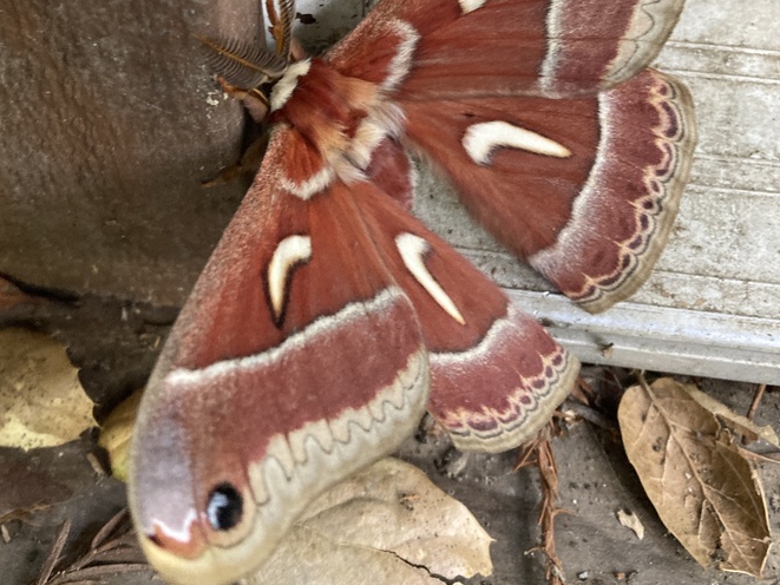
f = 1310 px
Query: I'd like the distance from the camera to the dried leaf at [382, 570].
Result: 17.1 cm
